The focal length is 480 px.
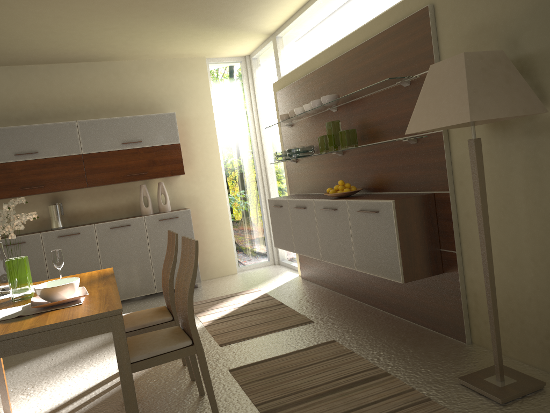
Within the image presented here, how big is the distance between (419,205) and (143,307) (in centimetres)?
354

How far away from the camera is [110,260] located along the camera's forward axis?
5723 mm

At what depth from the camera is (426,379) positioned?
9.21 ft

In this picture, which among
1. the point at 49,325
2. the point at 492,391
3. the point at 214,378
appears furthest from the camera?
the point at 214,378

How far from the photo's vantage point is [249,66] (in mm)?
6698

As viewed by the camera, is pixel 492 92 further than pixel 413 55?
No

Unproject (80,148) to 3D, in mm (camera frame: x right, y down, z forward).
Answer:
(-2281, -676, 5580)

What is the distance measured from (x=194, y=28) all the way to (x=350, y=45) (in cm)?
197

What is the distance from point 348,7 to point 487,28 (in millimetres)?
1774

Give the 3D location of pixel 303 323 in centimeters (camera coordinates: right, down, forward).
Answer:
(24, 101, 413)

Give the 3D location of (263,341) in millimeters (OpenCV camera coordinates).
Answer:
(-93, 1084, 3839)

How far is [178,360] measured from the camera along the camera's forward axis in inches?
145

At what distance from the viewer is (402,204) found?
3205mm

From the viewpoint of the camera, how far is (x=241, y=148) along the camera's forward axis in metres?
6.75

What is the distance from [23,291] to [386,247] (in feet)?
7.66

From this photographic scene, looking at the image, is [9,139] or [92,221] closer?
[9,139]

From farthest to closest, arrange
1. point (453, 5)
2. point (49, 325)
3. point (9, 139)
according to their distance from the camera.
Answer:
point (9, 139), point (453, 5), point (49, 325)

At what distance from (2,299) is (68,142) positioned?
9.85 ft

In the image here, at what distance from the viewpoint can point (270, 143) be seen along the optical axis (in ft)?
21.3

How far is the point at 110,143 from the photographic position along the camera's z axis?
18.7ft

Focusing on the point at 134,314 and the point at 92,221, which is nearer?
the point at 134,314

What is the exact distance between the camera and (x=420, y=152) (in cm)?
337

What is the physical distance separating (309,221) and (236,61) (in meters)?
3.22
